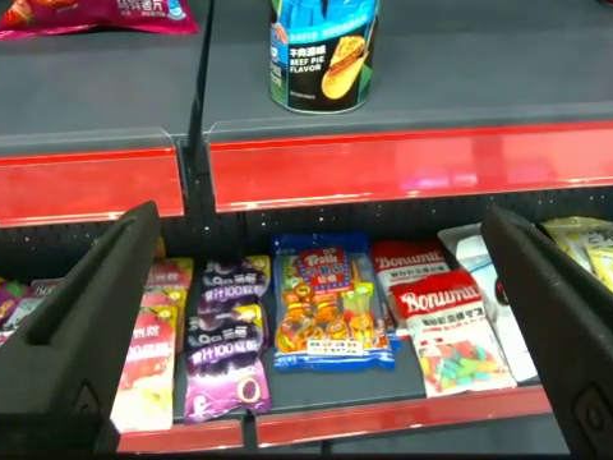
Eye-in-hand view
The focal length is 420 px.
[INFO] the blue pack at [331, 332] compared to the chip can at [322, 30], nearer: The chip can.
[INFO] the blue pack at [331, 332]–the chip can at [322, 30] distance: 432 mm.
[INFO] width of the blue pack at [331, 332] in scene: 153 mm.
